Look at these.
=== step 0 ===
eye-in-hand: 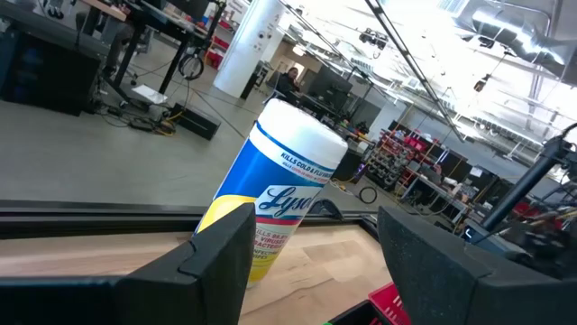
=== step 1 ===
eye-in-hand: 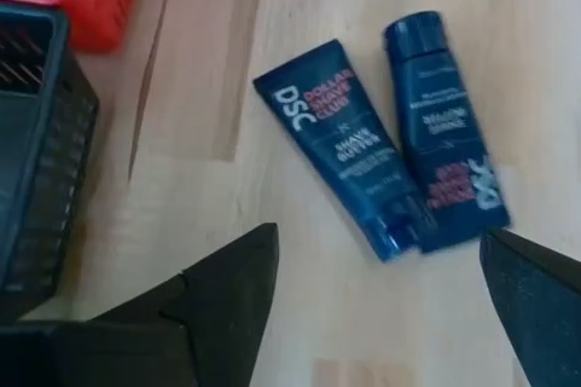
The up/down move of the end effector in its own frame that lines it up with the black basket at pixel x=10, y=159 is 0.4 centimeters up.
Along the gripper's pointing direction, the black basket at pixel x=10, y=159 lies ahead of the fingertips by 6.3 centimeters.
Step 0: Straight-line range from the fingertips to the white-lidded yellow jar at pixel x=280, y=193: 18.6 centimeters.
